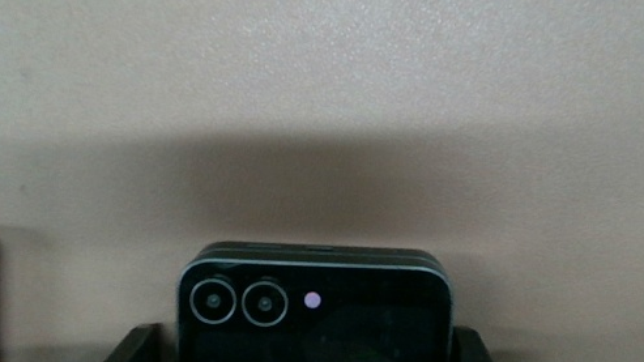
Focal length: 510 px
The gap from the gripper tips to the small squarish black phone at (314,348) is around 39 mm.
